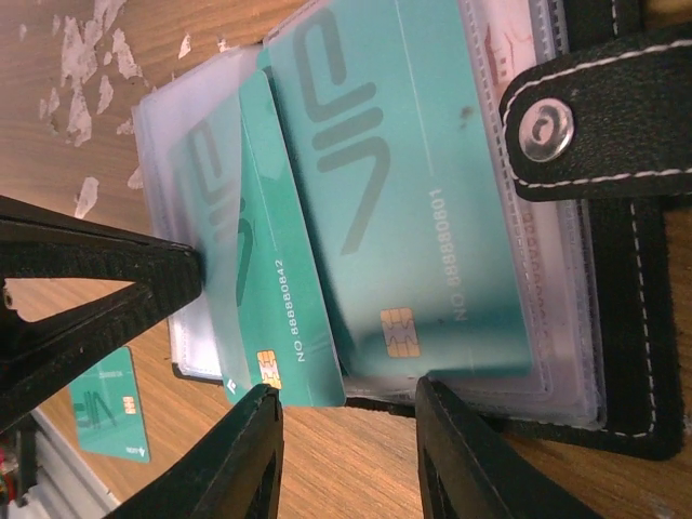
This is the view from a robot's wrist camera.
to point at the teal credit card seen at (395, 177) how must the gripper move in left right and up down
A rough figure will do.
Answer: Right 9 mm, up 48 mm
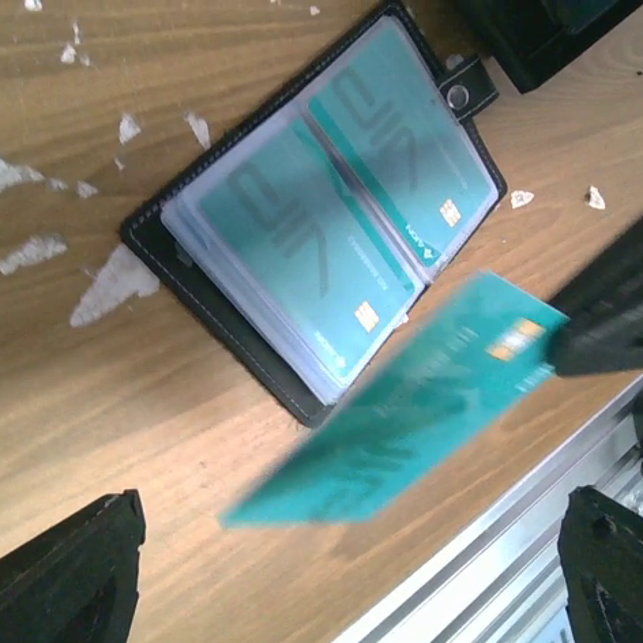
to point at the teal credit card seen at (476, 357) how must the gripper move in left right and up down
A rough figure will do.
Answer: Right 27 mm, up 17 mm
